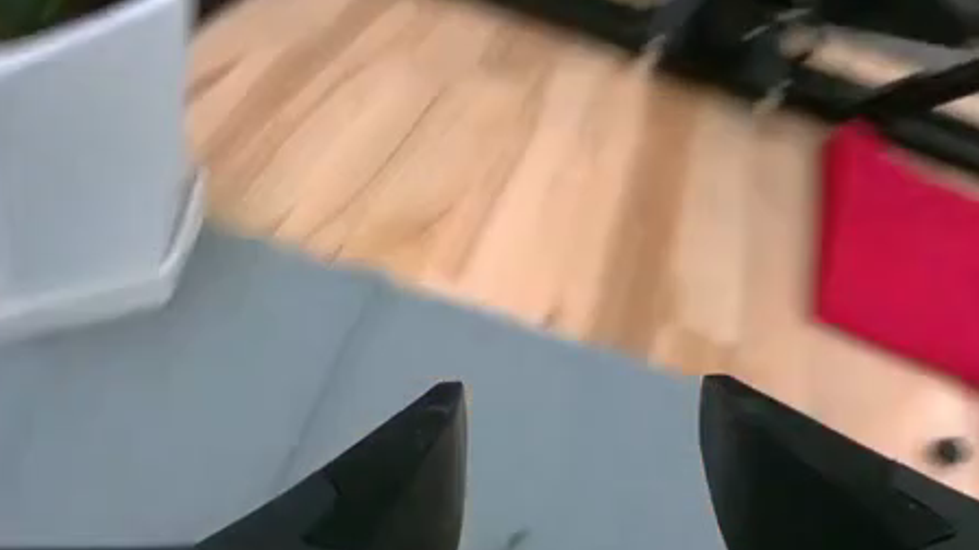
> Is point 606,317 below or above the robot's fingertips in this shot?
In the shot, point 606,317 is above the robot's fingertips.
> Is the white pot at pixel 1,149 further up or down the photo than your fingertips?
The white pot at pixel 1,149 is further up in the photo.
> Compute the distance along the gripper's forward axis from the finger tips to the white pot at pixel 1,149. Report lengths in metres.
I'd say 0.128m.
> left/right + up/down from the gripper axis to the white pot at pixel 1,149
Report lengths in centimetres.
Shift 17.5cm to the left and 2.0cm up.
